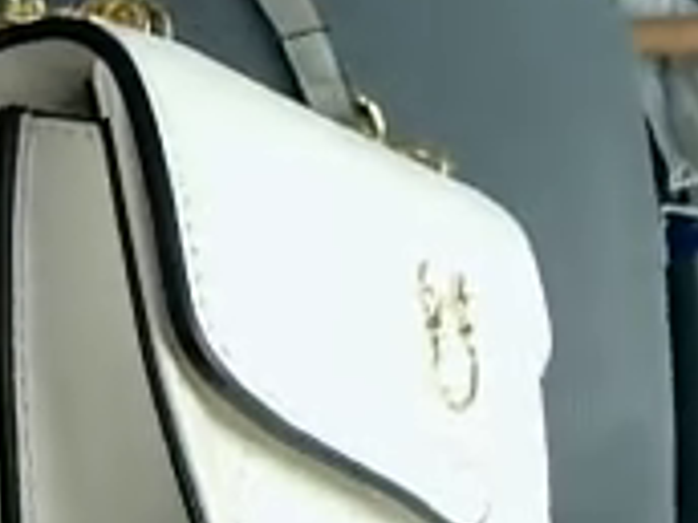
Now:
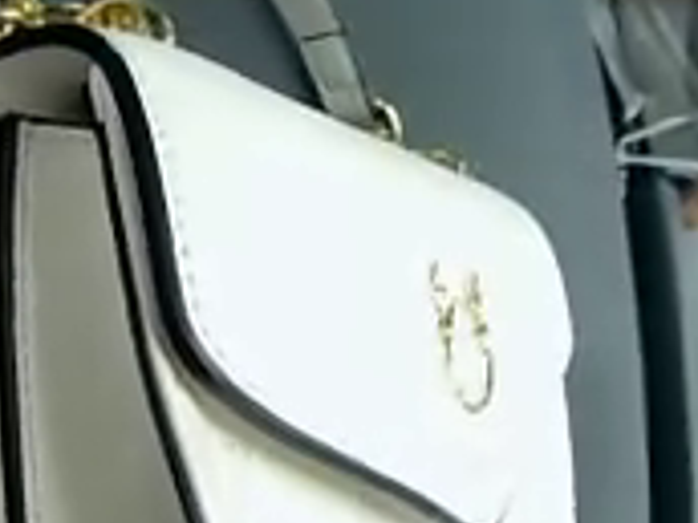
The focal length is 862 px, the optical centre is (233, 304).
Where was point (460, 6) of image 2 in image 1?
[545, 141]
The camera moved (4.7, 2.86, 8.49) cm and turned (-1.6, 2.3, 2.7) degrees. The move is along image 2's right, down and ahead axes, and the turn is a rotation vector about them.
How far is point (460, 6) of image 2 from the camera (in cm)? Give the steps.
Same point in image 1: (545, 141)
Lens distortion: too large to triangulate
Depth ≈ 38.7 cm
